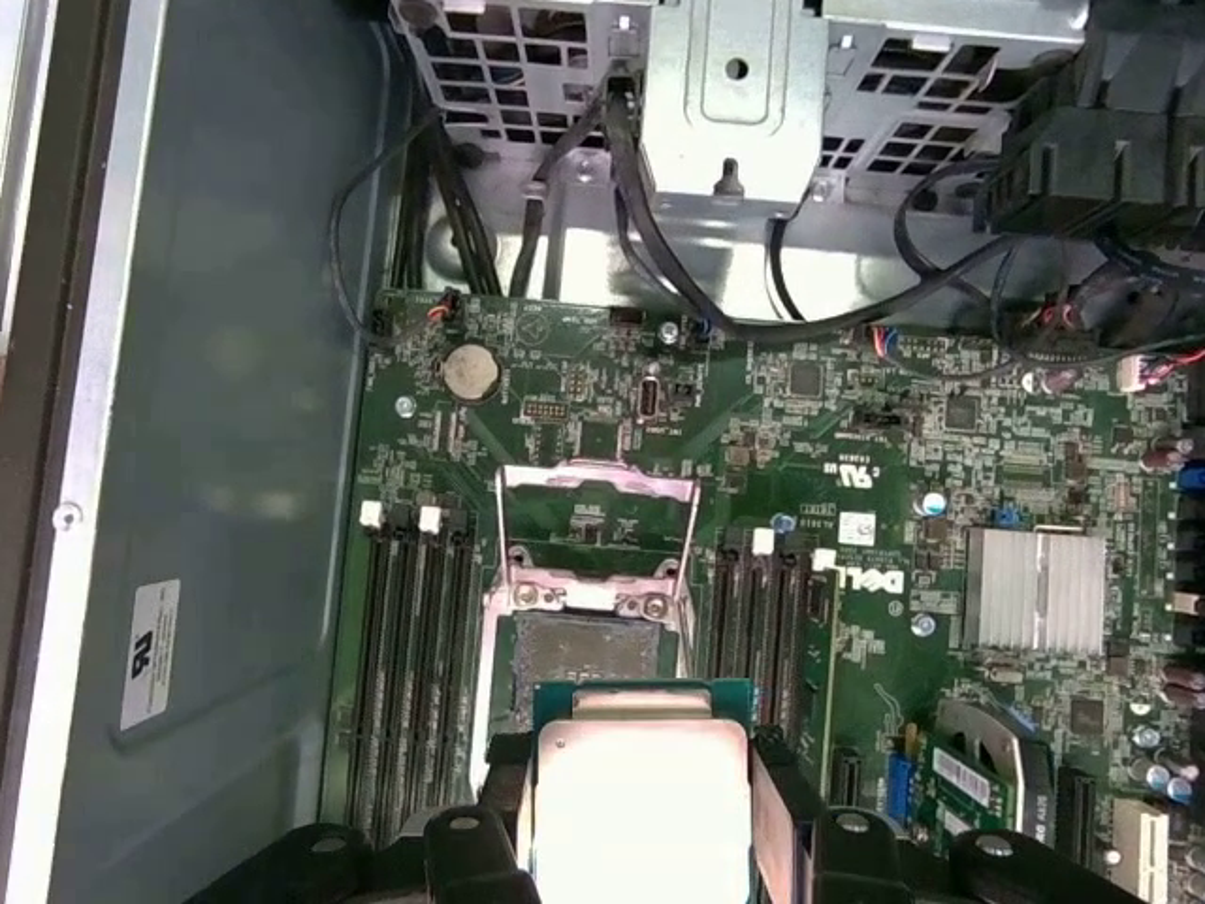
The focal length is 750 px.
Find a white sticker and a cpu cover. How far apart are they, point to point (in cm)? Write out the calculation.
White sticker: at (153, 650), depth ≈ 16.2 cm
Cpu cover: at (594, 483), depth ≈ 27.4 cm
Gap in the image plane ≈ 10.2 cm
Depth gap = 27.4 - 16.2 = 11.2 cm
Straight-line distance = sqrt(gap in the image plane^2 + depth gap^2) = sqrt(10.2^2 + 11.2^2) = 15.1 cm
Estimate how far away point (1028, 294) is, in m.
0.283
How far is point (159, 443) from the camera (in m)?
0.158
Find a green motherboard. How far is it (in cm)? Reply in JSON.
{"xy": [567, 377], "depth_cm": 27.7}
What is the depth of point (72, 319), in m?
0.126
